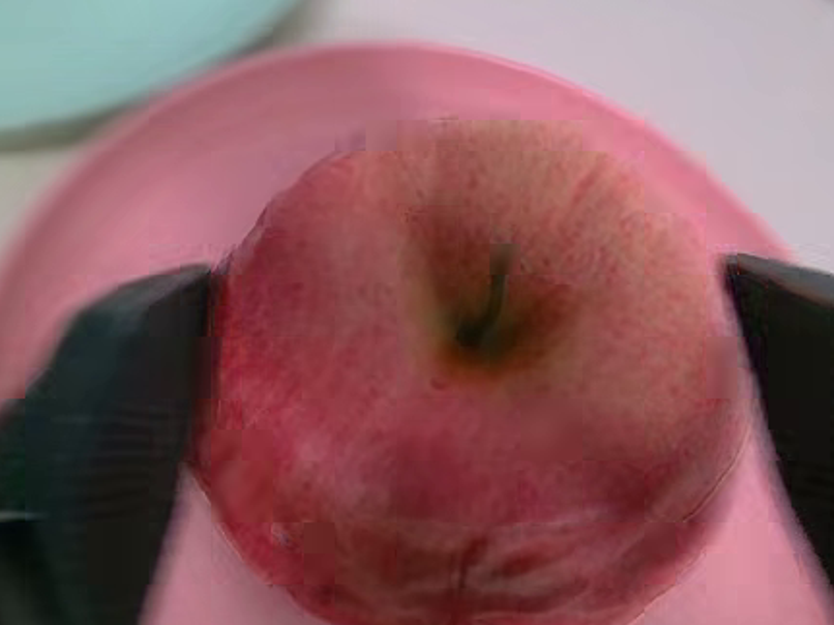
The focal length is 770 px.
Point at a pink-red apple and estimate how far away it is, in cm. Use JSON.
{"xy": [476, 426], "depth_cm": 8.4}
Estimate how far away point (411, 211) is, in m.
0.10
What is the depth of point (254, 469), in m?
0.08
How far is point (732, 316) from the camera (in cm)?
9.6
